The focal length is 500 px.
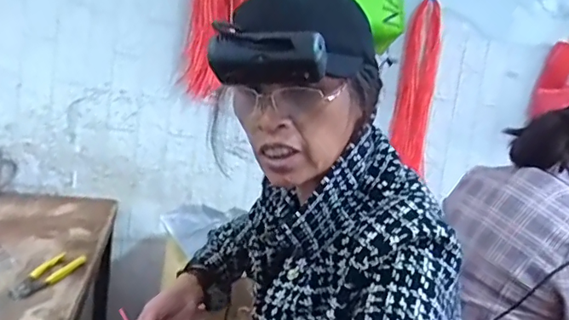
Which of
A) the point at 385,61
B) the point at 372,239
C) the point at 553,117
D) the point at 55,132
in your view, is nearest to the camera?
the point at 372,239

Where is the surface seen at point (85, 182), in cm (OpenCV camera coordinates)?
(-58.1, 6.6, 145.1)

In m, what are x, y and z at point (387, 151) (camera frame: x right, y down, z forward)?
(0.130, -0.010, 0.622)

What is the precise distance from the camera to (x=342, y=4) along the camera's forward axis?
567 millimetres

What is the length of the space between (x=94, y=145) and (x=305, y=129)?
106.9cm

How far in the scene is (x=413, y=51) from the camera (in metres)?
1.76

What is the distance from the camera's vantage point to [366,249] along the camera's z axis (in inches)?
20.10

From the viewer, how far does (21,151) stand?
1378 millimetres

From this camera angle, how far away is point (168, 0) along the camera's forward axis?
4.621 feet

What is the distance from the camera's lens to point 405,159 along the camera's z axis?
190.5 cm

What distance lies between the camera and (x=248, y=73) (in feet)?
1.46

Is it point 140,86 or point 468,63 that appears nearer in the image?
point 140,86

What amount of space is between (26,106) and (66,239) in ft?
1.60

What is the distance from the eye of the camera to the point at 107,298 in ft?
5.09

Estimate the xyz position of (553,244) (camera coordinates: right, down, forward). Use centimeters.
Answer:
(50.2, 15.8, 92.8)

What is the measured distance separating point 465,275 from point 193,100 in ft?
2.91

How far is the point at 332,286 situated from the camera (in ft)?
1.88

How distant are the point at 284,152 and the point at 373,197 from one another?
12.8 centimetres

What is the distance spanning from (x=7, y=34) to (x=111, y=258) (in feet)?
2.28

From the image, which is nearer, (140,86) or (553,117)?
(553,117)

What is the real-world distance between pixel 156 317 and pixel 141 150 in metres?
0.81

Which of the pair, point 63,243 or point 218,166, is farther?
point 218,166

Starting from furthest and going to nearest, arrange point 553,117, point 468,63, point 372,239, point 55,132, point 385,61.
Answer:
point 468,63 → point 385,61 → point 55,132 → point 553,117 → point 372,239
